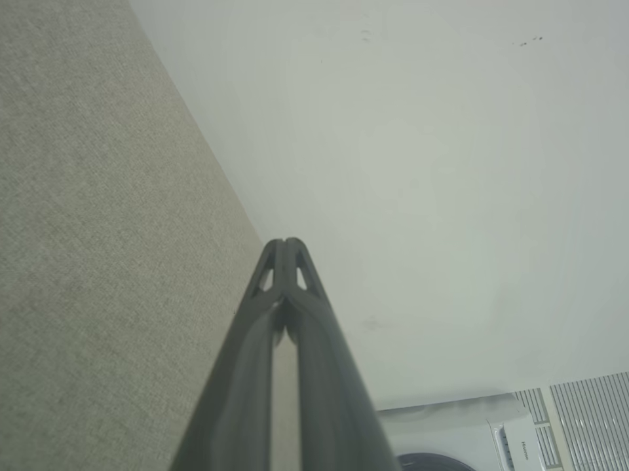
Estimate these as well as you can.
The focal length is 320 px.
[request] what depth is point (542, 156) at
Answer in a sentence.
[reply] Relative to the camera, point (542, 156) sits at a depth of 64.0 cm.
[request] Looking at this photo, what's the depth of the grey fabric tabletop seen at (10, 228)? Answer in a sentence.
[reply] The distance from the camera to the grey fabric tabletop seen at (10, 228) comes out to 14.0 cm.
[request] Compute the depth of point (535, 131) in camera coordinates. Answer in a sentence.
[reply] The camera sees point (535, 131) at a depth of 60.9 cm.
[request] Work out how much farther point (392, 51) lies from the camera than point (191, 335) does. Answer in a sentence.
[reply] In this image, point (392, 51) is behind point (191, 335) by roughly 28.0 cm.
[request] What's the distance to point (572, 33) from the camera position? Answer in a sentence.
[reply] The z-distance from the camera to point (572, 33) is 51.3 cm.
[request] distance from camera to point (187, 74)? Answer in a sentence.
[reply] In this image, the depth of point (187, 74) is roughly 54.1 cm.
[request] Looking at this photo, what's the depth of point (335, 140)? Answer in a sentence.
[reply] The distance from the camera to point (335, 140) is 61.2 cm.
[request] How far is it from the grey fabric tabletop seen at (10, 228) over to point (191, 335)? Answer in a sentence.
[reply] The estimated distance from point (191, 335) to the grey fabric tabletop seen at (10, 228) is 14.1 cm.
